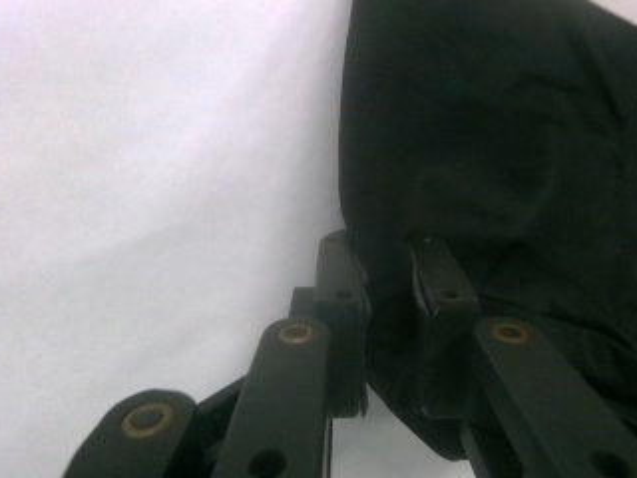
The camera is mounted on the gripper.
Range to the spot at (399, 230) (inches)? 5.3 inches
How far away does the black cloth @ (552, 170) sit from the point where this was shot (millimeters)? 187 millimeters
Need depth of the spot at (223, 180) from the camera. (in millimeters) 135 millimeters
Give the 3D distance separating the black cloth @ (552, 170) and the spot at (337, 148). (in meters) 0.105 meters
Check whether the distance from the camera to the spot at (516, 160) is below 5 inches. No
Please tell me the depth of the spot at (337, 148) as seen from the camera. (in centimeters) 14.7 centimeters
